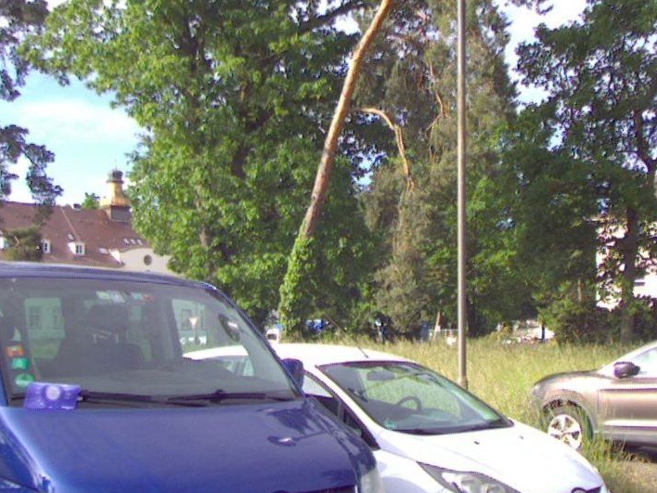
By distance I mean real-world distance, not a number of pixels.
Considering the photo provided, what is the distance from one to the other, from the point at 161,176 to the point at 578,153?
1771cm

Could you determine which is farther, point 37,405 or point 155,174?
point 155,174

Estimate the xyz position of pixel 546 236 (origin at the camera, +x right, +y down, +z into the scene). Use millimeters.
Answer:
(9681, -397, 42252)

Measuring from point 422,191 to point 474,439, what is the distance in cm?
2722

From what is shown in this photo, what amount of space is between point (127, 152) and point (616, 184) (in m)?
21.1

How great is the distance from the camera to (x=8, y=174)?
48.9 m

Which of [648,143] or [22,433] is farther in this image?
[648,143]

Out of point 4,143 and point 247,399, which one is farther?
point 4,143

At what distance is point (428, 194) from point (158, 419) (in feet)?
96.3

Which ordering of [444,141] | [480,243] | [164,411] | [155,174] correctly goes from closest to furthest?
[164,411]
[444,141]
[155,174]
[480,243]

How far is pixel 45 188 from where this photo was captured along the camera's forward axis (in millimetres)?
48008

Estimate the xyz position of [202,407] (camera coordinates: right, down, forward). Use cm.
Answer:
(-55, 67, 392)

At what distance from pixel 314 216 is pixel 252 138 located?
407 cm

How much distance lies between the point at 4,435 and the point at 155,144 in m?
36.2

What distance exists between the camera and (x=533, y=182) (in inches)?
1849

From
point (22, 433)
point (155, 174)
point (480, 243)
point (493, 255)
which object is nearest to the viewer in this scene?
point (22, 433)

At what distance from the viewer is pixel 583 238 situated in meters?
42.6

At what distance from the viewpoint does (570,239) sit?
4287 cm

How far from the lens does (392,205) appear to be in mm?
35051

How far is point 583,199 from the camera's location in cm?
4396

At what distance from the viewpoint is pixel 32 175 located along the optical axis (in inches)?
1892

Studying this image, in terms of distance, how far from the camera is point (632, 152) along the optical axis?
3862cm

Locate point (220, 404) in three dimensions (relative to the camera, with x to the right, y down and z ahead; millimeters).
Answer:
(-477, 666, 3977)
